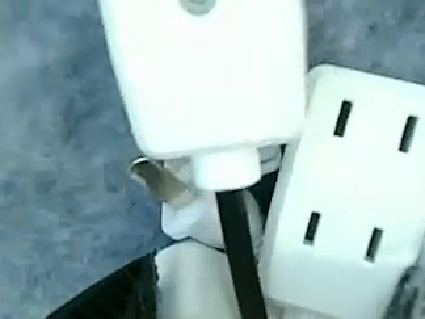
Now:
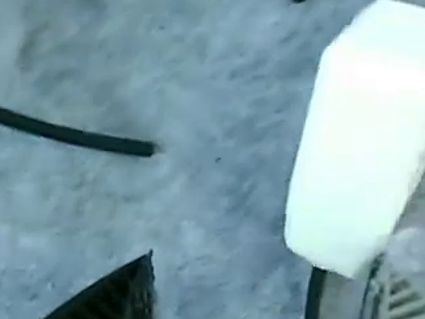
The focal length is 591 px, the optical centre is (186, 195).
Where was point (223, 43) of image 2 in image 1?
out of view
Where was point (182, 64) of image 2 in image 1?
out of view
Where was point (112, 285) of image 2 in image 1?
on the gripper
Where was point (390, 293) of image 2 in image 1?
on the gripper
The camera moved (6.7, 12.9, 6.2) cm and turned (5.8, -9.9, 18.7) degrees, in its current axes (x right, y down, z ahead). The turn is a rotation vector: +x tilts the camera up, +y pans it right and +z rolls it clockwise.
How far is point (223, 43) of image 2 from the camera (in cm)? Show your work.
Match in image 1: out of view, so can't triangulate
Depth by eye ≈ 12.6 cm
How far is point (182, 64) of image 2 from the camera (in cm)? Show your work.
Match in image 1: out of view, so can't triangulate
Depth by eye ≈ 12.8 cm
